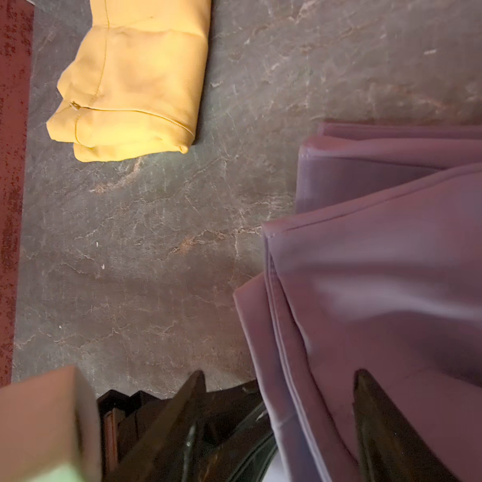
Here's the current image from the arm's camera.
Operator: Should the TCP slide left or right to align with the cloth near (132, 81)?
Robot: left
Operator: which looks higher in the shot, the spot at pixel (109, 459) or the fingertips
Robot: the fingertips
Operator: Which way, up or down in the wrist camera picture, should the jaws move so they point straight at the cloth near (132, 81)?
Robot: up
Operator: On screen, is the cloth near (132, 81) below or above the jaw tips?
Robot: above
